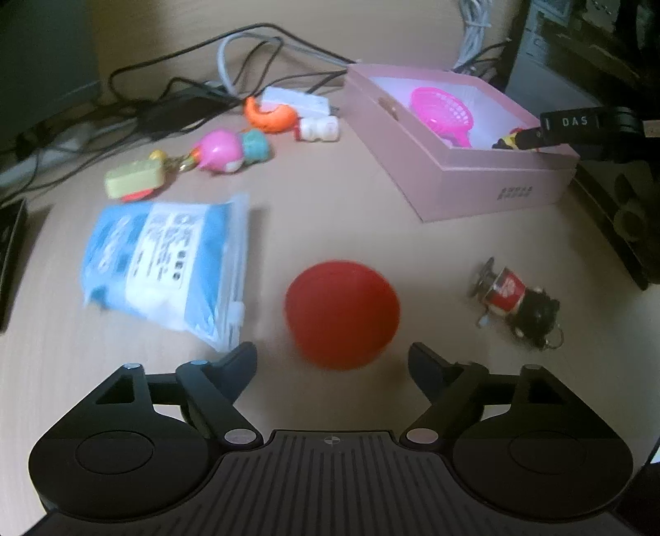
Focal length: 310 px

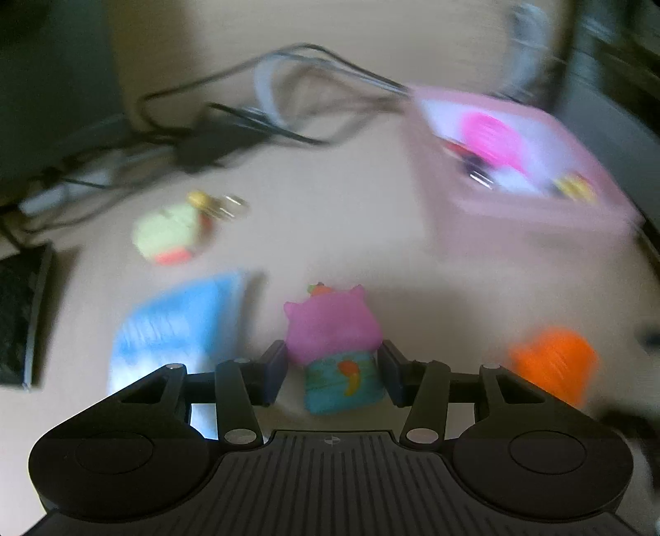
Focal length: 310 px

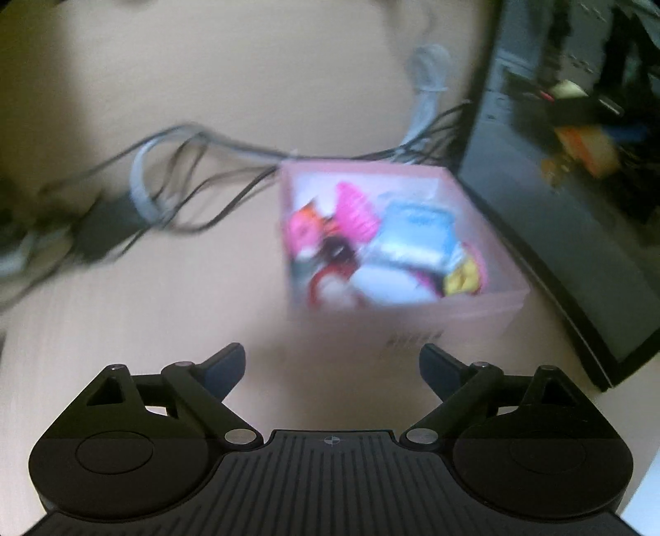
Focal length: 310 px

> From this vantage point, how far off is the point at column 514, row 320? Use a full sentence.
The range from the camera to the point at column 514, row 320 is 28.1 centimetres.
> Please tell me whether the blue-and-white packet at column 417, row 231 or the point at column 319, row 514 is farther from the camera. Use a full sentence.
Checking the blue-and-white packet at column 417, row 231 against the point at column 319, row 514, the farther from the camera turns out to be the blue-and-white packet at column 417, row 231.
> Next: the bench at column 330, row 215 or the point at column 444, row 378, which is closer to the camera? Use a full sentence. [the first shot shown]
Comparing the bench at column 330, row 215 and the point at column 444, row 378, the smaller distance from the camera belongs to the point at column 444, row 378.
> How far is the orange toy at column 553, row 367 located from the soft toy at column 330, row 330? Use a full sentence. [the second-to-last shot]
The orange toy at column 553, row 367 and the soft toy at column 330, row 330 sit about 13.6 centimetres from each other.
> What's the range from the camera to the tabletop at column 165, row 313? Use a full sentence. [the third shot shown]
Seen from the camera, the tabletop at column 165, row 313 lies at a depth of 24.6 centimetres.
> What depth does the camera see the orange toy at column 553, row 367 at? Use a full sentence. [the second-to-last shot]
From the lens, the orange toy at column 553, row 367 is about 14.1 centimetres away.
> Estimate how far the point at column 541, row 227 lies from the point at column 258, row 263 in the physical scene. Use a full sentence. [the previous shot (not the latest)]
A straight line from the point at column 258, row 263 to the point at column 541, row 227 would be 21.3 centimetres long.
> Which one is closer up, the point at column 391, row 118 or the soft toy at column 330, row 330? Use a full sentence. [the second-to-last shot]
Of the soft toy at column 330, row 330 and the point at column 391, row 118, the one nearer the lens is the soft toy at column 330, row 330.
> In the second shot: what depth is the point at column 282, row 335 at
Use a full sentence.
The distance between the camera and the point at column 282, row 335 comes out to 18.7 centimetres.
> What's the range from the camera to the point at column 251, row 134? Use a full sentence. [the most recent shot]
The distance from the camera to the point at column 251, row 134 is 35.0 centimetres.
